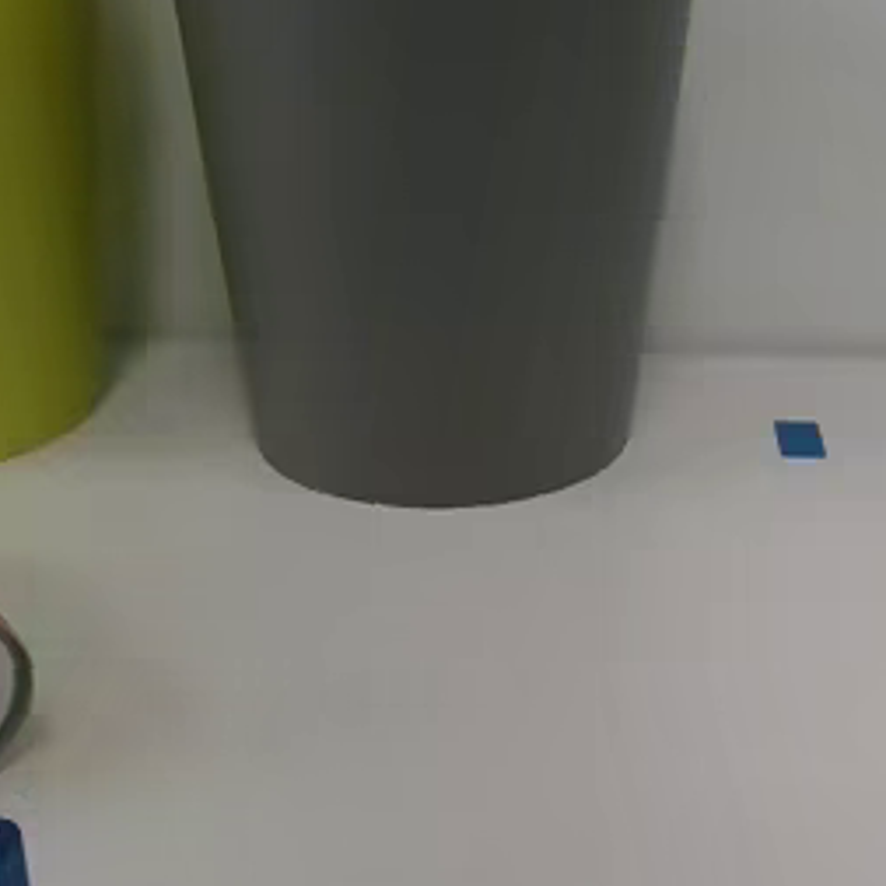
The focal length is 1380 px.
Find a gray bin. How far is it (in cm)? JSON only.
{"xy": [435, 152], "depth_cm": 44.7}
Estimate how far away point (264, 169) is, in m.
0.47
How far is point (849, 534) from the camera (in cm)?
49.5
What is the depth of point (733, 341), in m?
0.67
